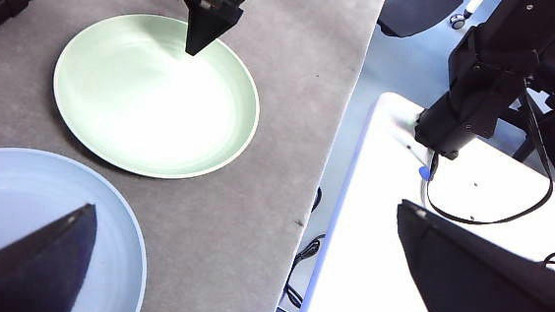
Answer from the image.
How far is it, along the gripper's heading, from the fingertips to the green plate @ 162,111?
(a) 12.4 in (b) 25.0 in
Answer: a
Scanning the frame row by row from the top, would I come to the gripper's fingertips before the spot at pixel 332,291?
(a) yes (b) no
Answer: a
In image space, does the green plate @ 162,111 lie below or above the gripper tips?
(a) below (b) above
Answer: b
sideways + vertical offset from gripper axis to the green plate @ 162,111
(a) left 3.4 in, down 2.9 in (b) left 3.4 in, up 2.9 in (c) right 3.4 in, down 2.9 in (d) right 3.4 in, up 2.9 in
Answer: a
